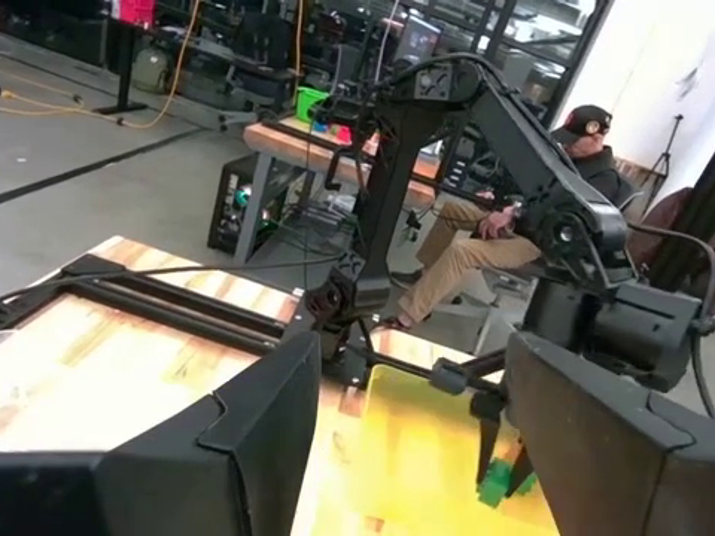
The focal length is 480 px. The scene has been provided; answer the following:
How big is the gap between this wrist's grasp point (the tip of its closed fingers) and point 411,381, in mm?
541

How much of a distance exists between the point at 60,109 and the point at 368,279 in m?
4.049

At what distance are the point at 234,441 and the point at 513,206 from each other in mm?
2270

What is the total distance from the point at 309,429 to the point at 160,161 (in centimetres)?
371.5

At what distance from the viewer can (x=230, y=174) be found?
2.405 metres

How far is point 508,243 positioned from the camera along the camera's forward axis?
91.56 inches

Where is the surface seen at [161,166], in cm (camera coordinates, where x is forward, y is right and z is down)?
(336.8, -134.6, -70.1)

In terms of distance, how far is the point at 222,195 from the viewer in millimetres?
2448

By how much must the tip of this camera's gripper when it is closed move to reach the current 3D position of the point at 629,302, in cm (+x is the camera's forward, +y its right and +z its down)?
(27.0, 20.5, 0.8)

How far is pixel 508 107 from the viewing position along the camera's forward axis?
45.6 cm

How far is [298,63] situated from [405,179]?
12.526 feet

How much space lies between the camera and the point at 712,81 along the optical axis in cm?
372.3

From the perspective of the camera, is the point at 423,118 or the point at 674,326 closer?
the point at 674,326

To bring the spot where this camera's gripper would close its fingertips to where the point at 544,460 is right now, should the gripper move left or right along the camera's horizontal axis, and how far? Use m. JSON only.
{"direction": "right", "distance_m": 0.020}

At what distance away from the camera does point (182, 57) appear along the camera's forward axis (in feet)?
13.251

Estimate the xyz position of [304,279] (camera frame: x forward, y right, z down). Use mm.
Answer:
(2328, -251, 54)

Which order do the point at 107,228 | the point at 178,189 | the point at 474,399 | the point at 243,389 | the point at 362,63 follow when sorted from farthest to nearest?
1. the point at 362,63
2. the point at 178,189
3. the point at 107,228
4. the point at 474,399
5. the point at 243,389

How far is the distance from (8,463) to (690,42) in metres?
4.926

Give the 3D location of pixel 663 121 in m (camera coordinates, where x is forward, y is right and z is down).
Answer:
(3.972, 2.596, -1.244)

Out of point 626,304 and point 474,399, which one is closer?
point 626,304

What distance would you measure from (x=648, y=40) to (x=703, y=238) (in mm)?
4293

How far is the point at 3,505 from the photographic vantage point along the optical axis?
0.119 feet

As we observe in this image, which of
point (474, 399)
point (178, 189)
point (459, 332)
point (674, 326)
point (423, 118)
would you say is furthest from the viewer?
point (178, 189)

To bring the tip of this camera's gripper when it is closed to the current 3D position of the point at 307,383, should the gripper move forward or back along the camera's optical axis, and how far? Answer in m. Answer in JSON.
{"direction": "back", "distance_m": 0.019}

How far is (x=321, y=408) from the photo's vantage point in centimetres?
62.4

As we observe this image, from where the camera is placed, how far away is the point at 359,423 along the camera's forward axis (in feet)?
2.029
